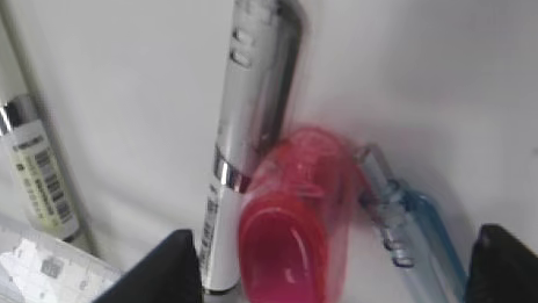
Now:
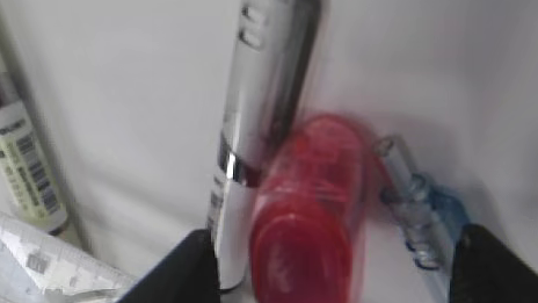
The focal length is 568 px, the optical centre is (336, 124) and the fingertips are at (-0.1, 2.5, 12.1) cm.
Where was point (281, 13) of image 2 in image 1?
[266, 35]
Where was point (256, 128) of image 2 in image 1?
[247, 138]
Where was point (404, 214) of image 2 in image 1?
[380, 214]
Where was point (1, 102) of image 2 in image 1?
[22, 120]
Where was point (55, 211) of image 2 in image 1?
[67, 220]
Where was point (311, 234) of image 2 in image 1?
[291, 227]
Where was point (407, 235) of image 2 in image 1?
[384, 234]
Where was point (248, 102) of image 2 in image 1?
[239, 115]
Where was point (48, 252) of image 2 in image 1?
[60, 257]
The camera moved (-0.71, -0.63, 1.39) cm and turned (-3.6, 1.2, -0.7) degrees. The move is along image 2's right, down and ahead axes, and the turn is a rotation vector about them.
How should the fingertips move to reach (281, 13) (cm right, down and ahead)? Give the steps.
Same point in image 1: (266, 35)
Lens distortion: small
With the camera's turn undone = (266, 35) rotated by (3.6, -1.2, 0.7) degrees = (254, -3)
Shift in x = 254 - 281 = -27 px
Pixels from centre = 254 - 336 = -82 px
Depth = (focal length * move right - pixels from centre * move ahead) / shift = (568 * (-0.71) - (-82) * 1.39) / (-27) = (-403.28 - (-113.98)) / (-27) = -289.3 / (-27) = 10.7 cm
Right of the camera = (x - centre x) * depth / focal length = (281 - 336) * 10.7 / 568 = -1.0 cm
Down from the camera = (y - centre y) * depth / focal length = (13 - 124) * 10.7 / 568 = -2.1 cm
Offset = (right, down, depth) - fingertips = (-1.0, -2.1, 10.7) - (-0.1, 2.5, 12.1) = (-0.9, -4.6, -1.4) cm
Between the fingers? no
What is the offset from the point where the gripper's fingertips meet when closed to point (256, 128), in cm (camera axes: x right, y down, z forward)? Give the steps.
Same point in image 1: (247, 138)
Lens distortion: small
With the camera's turn undone = (247, 138) rotated by (3.6, -1.2, 0.7) degrees = (235, 101)
Shift in y = 101 - 128 = -27 px
Pixels from centre = 101 - 124 = -23 px
Depth = (focal length * move down - pixels from centre * move ahead) / shift = (568 * (-0.63) - (-23) * 1.39) / (-27) = (-357.84 - (-31.97)) / (-27) = -325.87 / (-27) = 12.1 cm
Right of the camera = (x - centre x) * depth / focal length = (256 - 336) * 12.1 / 568 = -1.7 cm
Down from the camera = (y - centre y) * depth / focal length = (128 - 124) * 12.1 / 568 = 0.1 cm
Offset = (right, down, depth) - fingertips = (-1.7, 0.1, 12.1) - (-0.1, 2.5, 12.1) = (-1.6, -2.4, 0.0) cm
Between the fingers? no
